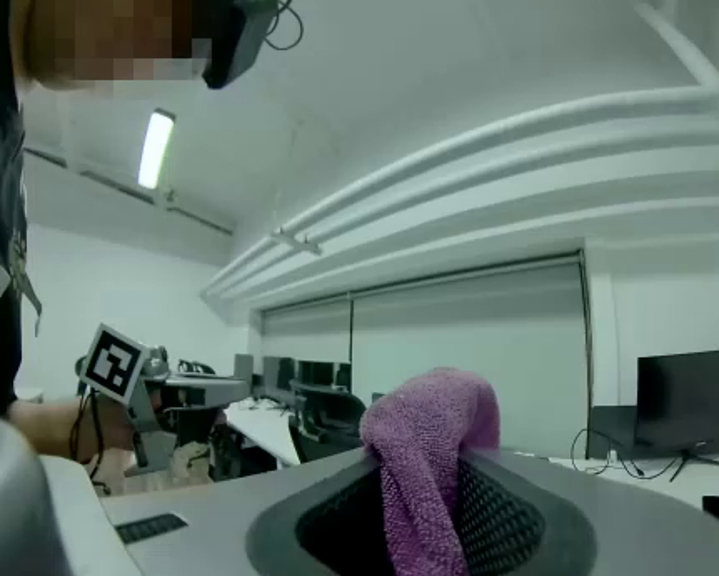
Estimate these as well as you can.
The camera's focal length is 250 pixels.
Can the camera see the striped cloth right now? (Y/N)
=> N
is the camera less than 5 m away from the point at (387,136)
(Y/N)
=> Y
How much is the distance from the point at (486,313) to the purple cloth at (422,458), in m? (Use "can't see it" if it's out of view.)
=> 1.47 m
